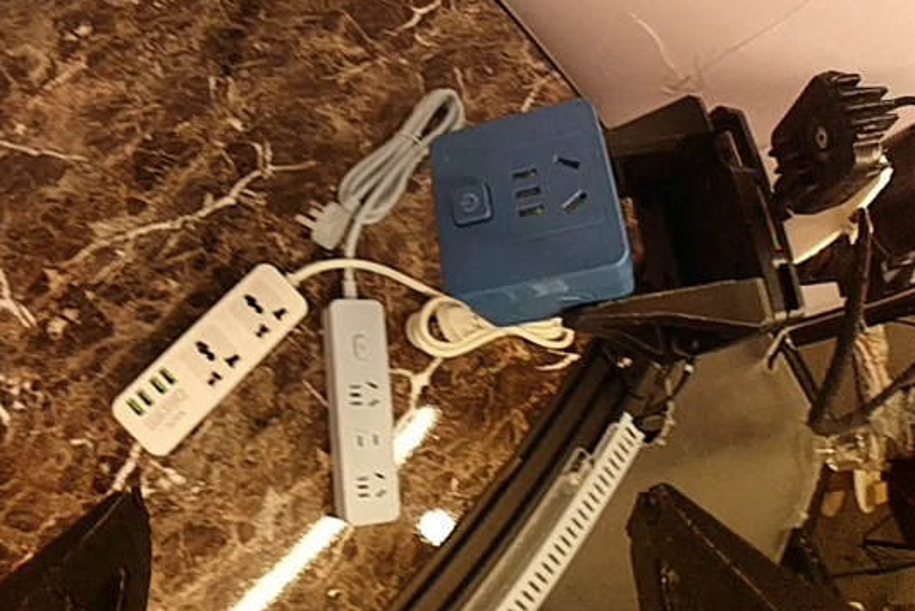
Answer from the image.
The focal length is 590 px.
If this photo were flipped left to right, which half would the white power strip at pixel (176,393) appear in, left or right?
Right
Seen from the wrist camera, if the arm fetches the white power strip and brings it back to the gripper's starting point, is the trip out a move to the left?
Yes
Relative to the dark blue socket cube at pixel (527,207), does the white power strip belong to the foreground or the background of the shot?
The background
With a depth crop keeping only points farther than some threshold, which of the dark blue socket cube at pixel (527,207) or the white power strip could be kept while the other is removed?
The white power strip
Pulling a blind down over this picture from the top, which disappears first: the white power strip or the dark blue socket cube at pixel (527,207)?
The dark blue socket cube
